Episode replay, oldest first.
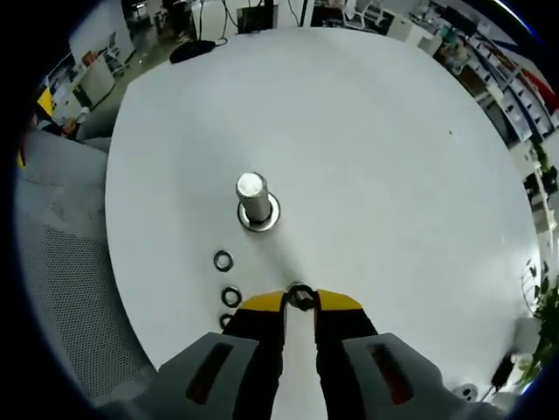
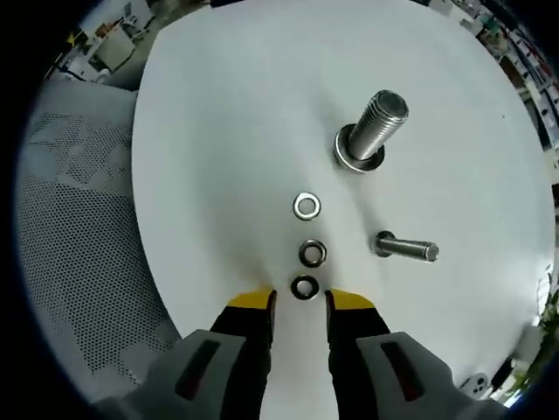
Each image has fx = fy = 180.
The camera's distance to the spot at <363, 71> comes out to 6 inches.
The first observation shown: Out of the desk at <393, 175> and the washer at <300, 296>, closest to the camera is the washer.
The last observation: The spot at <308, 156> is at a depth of 5 inches.
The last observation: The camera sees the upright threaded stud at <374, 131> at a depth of 3 inches.
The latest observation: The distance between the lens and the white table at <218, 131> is 5 inches.
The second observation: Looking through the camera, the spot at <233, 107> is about 5 inches away.
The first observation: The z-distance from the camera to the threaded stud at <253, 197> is 4 inches.
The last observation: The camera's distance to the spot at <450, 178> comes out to 5 inches.
